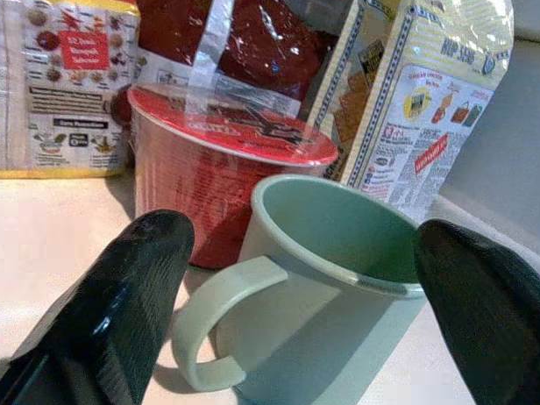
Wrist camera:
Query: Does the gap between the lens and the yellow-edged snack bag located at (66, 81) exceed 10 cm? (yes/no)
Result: yes
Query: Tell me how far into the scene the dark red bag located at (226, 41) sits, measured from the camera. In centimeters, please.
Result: Roughly 25.8 cm.
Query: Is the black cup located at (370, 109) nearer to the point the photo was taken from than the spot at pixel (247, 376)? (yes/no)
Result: I can't spot any black cup.
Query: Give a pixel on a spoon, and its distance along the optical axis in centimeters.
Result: I don't see any spoon in this image.
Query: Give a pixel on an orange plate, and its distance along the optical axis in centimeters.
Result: There isn't an orange plate in this view.
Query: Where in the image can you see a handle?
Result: (197, 316)
